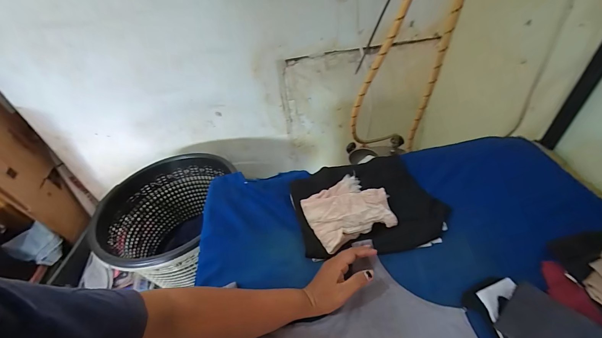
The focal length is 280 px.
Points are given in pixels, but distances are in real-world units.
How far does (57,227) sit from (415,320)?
1.45 metres

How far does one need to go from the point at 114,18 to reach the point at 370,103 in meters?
1.02

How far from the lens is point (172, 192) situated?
46.61 inches

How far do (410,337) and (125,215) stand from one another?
1.09 m

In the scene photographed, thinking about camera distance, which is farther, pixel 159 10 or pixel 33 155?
pixel 33 155

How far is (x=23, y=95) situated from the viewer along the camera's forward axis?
3.551 feet

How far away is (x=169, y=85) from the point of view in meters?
1.12

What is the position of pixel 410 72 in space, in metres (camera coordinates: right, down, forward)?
(0.450, -0.397, 1.144)

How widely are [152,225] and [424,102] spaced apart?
3.686 ft

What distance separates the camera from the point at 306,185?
617 mm

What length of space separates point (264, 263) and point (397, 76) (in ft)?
3.21

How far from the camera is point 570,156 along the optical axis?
63.3cm

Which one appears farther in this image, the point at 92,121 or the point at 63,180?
the point at 63,180

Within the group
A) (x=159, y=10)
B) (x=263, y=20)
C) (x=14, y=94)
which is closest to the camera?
(x=263, y=20)

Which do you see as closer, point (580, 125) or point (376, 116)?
point (580, 125)

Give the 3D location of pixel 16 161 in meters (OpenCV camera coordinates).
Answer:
(-1.147, -0.032, 1.128)

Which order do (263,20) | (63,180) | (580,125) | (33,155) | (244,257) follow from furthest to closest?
(63,180) > (33,155) > (263,20) > (580,125) > (244,257)

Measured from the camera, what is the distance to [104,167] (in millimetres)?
1267

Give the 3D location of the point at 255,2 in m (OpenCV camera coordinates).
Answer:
(-0.115, -0.420, 0.702)

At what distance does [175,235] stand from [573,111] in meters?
1.34

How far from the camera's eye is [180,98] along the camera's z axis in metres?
1.15

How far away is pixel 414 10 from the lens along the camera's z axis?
966 millimetres

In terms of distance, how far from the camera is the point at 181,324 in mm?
326
